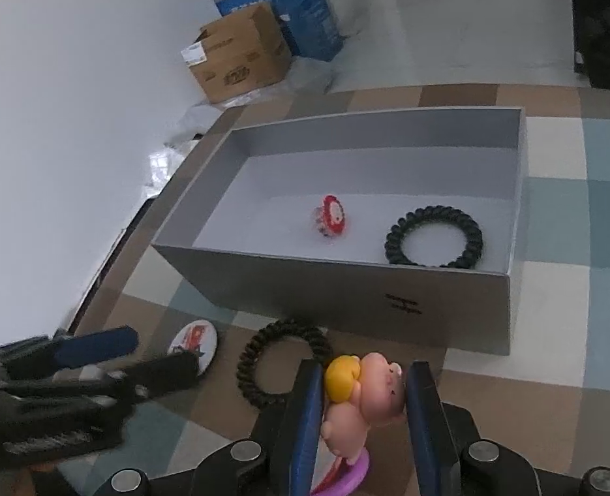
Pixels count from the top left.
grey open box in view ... 1.
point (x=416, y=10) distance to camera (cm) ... 143.4
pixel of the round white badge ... (x=194, y=339)
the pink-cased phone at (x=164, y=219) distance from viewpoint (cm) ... Pink-cased phone not found.
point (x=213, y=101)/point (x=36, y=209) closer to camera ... point (x=36, y=209)
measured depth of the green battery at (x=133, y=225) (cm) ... Not in the image.
